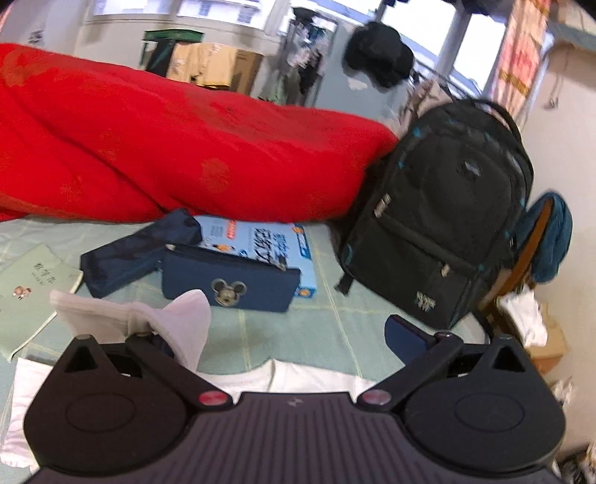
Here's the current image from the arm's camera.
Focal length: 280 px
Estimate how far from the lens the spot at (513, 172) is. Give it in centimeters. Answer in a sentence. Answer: Relative to the camera, the spot at (513, 172) sits at a depth of 37.0 centimeters.
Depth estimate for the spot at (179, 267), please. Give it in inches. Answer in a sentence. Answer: The spot at (179, 267) lies at roughly 13.8 inches from the camera.
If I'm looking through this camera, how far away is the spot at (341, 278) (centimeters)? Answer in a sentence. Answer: The spot at (341, 278) is at a depth of 53.4 centimeters.
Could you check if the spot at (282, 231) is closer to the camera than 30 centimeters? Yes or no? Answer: no
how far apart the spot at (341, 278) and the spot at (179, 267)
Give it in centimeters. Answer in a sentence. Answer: The spot at (179, 267) lies at a distance from the spot at (341, 278) of about 30.8 centimeters.
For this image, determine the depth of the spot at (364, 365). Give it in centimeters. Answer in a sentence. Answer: From the viewpoint of this photo, the spot at (364, 365) is 38.4 centimeters away.
